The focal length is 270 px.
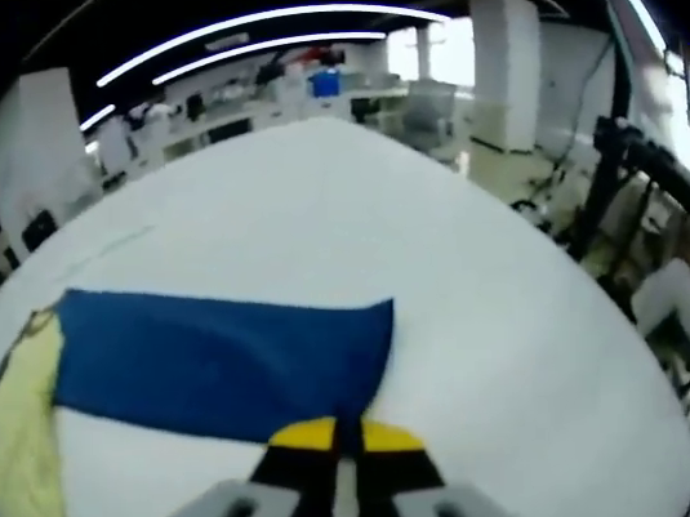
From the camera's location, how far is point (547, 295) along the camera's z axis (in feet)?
0.52

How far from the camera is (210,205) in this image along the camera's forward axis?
1.173 feet

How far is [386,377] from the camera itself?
5.16 inches

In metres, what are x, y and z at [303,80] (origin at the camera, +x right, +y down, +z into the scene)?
(-0.342, -1.560, 1.963)

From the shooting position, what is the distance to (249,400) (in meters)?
0.12

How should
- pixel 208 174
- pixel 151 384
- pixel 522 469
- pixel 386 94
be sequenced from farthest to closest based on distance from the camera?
pixel 386 94
pixel 208 174
pixel 151 384
pixel 522 469

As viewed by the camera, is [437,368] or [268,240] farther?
[268,240]

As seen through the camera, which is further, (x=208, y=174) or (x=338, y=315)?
(x=208, y=174)

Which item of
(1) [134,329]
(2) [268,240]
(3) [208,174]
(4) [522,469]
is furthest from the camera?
(3) [208,174]

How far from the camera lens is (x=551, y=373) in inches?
4.46

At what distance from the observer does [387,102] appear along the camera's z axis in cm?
272.5

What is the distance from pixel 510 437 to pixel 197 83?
710.8cm

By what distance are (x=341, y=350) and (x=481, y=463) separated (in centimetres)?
9.8

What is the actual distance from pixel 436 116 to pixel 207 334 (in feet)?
8.07

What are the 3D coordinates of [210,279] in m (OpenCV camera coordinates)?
(-0.117, 0.015, 0.216)

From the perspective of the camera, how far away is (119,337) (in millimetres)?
167

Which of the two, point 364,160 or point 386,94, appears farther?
point 386,94

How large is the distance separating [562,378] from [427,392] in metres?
0.09

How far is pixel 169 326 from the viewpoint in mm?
172

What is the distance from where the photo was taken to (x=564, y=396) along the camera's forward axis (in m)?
0.10

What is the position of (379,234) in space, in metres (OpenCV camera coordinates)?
(0.031, -0.022, 0.237)

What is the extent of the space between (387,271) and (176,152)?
259.9 cm

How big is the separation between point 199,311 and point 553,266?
0.29 meters
